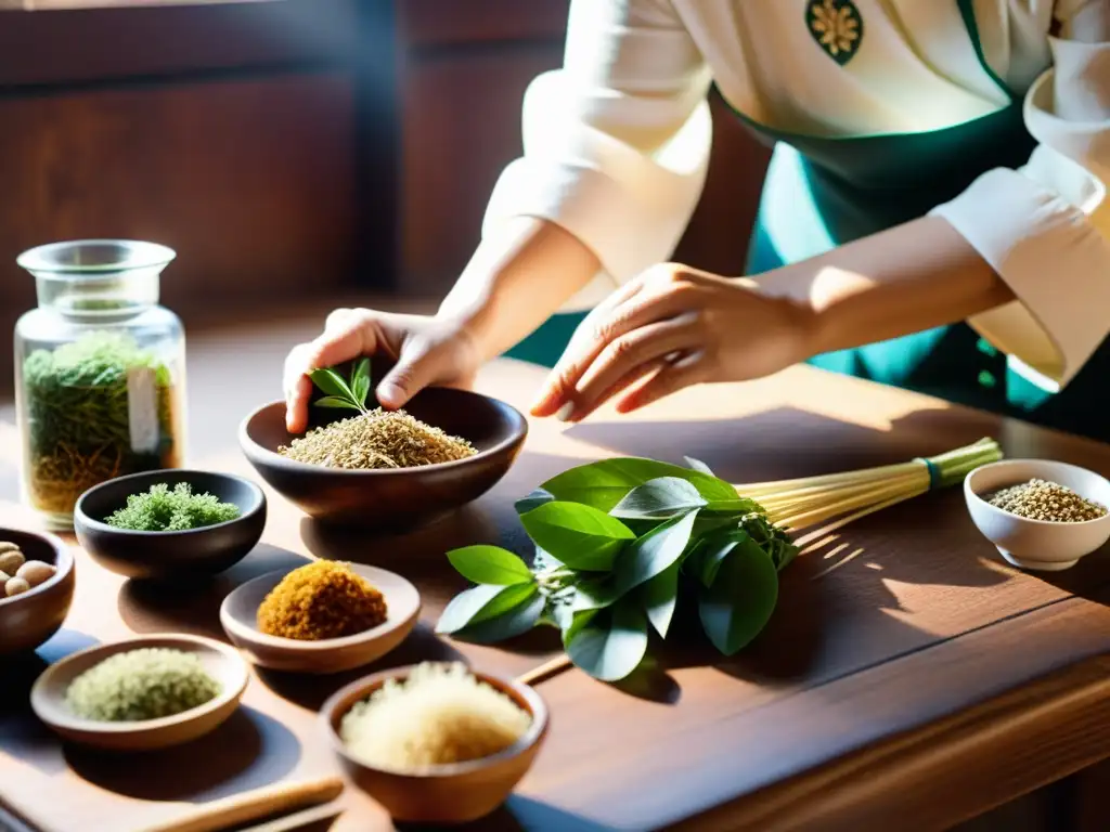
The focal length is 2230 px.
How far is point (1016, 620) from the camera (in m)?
1.25
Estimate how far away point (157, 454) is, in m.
1.37
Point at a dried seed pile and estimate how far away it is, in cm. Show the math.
Location: (377, 443)
Opposite edges: (278, 450), (468, 443)
Size in the image = √((468 - 278)² + (450 - 443)²) = 190 px
True size ≈ 11.5 cm
Distance = focal length × true size / size in the image = 2230 × 11.5 / 190 = 135.0 cm
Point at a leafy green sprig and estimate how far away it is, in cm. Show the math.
Location: (627, 563)
Opposite edges: (450, 603), (786, 541)
Size in the image = √((786 - 450)² + (603 - 541)²) = 342 px
True size ≈ 18.9 cm
Distance = focal length × true size / size in the image = 2230 × 18.9 / 342 = 123.2 cm
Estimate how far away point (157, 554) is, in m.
1.23
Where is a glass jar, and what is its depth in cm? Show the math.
Location: (95, 371)
Opposite edges: (72, 525), (108, 239)
Size in the image = √((108 - 72)² + (525 - 239)²) = 288 px
True size ≈ 17.5 cm
Distance = focal length × true size / size in the image = 2230 × 17.5 / 288 = 135.5 cm
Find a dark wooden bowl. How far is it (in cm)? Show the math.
Location: (399, 482)
Opposite edges: (263, 478), (518, 450)
Size in the image = √((518 - 263)² + (478 - 450)²) = 257 px
True size ≈ 15.2 cm
Distance = focal length × true size / size in the image = 2230 × 15.2 / 257 = 131.9 cm
